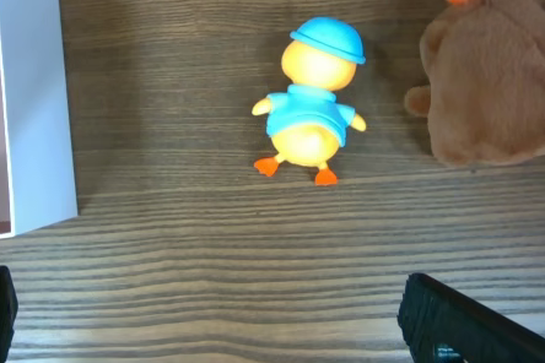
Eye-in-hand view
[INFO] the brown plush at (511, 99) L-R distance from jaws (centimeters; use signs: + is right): +16.8
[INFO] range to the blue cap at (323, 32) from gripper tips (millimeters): 211
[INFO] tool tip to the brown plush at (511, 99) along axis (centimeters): 14.3
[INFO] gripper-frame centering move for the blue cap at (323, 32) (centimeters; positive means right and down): +7.0, -2.7
